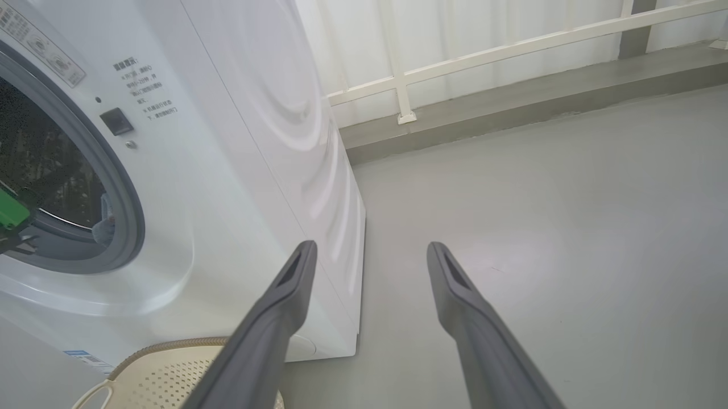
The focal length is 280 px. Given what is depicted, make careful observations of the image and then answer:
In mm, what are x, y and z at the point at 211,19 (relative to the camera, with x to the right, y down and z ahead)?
(-143, -198, 259)

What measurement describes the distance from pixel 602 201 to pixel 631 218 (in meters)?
0.07

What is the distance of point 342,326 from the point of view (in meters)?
0.46

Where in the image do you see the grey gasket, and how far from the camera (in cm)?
(128,227), 33.9 cm

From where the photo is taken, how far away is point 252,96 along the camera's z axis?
0.31 metres

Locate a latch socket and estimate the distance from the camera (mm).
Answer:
[116, 120], 254 mm

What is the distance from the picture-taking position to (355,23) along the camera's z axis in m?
1.02

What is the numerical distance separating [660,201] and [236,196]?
84.5 centimetres

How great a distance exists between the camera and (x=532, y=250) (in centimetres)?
59.2

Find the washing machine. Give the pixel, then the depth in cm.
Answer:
(227, 148), 25.4 cm

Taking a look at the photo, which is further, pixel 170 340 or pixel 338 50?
pixel 338 50

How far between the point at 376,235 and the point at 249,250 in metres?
0.48

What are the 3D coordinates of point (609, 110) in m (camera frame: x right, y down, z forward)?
(0.861, -0.403, 0.934)

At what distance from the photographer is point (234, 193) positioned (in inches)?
10.86

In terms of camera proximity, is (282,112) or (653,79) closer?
(282,112)

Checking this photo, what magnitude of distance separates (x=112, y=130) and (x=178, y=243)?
147 millimetres

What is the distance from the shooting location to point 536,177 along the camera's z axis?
772 mm

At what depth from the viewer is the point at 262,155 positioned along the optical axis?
12.19 inches

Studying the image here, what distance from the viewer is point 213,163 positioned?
25.7 centimetres
